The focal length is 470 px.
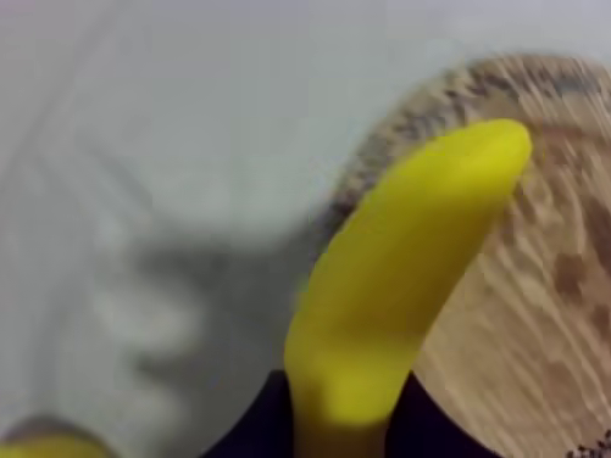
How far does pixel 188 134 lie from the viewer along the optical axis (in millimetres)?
361

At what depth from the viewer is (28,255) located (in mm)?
386

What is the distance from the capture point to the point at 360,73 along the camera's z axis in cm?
33.5

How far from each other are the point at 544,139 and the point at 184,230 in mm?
283

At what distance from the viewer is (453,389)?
1.064ft

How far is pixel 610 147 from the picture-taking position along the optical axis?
297 millimetres

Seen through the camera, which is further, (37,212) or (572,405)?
(37,212)

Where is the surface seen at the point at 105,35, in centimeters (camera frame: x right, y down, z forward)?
(-17.9, -17.1, 36.7)

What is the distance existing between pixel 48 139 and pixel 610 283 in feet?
1.602

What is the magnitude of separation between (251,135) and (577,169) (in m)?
0.246

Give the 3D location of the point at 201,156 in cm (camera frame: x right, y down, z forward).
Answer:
(-8.1, -5.7, 36.0)

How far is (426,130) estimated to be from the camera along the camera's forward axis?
32.4cm

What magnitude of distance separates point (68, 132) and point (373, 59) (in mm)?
269

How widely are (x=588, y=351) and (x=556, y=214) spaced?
0.110 m

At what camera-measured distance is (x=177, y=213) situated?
366 mm

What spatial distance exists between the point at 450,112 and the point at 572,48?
0.387 feet

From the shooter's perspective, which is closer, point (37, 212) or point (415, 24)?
point (415, 24)

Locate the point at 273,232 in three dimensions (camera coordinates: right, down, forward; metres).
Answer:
(-0.023, 0.002, 0.350)

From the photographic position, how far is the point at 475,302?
323mm

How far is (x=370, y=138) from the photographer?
333 mm
